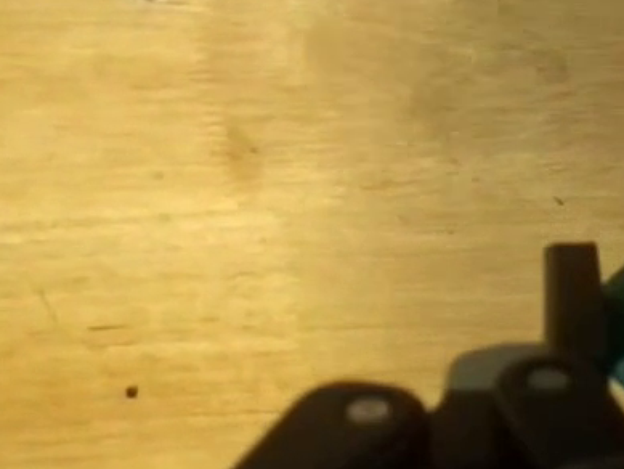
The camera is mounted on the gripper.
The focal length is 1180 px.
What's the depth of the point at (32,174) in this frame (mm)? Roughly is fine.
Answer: The camera sees the point at (32,174) at a depth of 362 millimetres.
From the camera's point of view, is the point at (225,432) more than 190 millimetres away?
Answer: Yes
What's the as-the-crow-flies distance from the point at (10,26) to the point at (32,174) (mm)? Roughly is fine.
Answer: The direct distance between the point at (10,26) and the point at (32,174) works out to 44 millimetres.
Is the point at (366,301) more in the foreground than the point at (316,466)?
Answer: No
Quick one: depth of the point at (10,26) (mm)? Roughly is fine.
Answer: As far as I can tell, the point at (10,26) is 342 millimetres from the camera.
